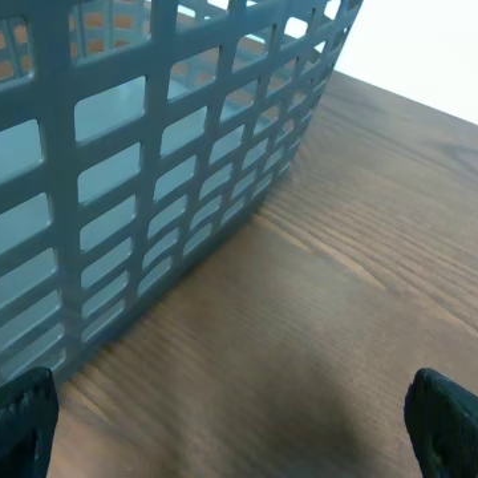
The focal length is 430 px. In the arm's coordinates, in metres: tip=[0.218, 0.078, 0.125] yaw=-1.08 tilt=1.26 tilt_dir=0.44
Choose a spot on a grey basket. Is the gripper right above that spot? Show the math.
Grey basket: at (49, 141)
Going straight down, the gripper lands: below the image
Error right in the image ≈ -0.049 m
Error up in the image ≈ 0.048 m
Image right, in the arm's axes = (cos(yaw), sin(yaw)) = (cos(-1.08), sin(-1.08)) = (0.471, -0.882)
Image up, in the arm's axes = (-sin(yaw), cos(yaw)) = (0.882, 0.471)
Move = error right * image right + error up * image up = -0.049 * (0.471, -0.882) + 0.048 * (0.882, 0.471) = (0.019, 0.066) m
Target = tip + move = (0.218, 0.078) + (0.019, 0.066) = (0.237, 0.144) m
Distance to move = sqrt(0.019^2 + 0.066^2) = 0.069 m
Lined up (within 0.02 m)? 0.069 >= 0.02, so no
